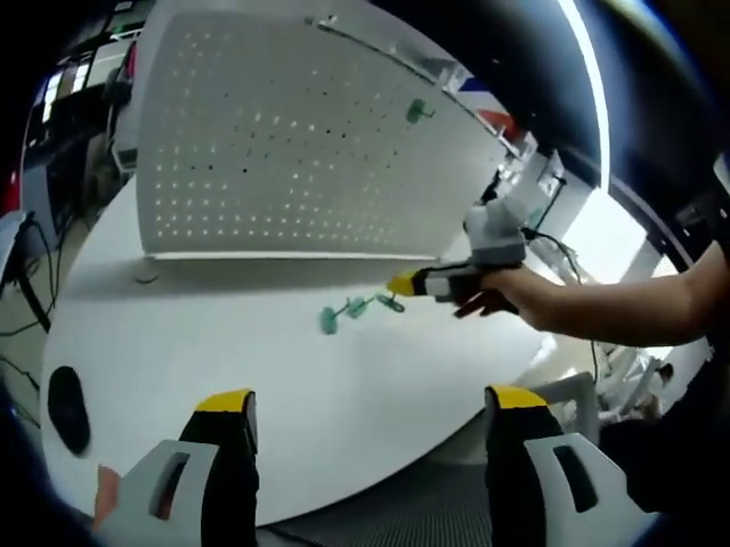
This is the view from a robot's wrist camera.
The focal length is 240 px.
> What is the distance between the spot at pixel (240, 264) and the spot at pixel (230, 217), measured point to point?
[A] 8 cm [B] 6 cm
A
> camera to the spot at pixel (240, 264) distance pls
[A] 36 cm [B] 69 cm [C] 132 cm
A
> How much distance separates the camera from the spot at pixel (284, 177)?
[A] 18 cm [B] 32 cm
B
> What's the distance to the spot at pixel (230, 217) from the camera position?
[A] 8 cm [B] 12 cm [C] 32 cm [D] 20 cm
C
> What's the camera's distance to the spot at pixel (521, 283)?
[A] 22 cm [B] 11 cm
A
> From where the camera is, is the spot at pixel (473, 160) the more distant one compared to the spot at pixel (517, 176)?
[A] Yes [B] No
B
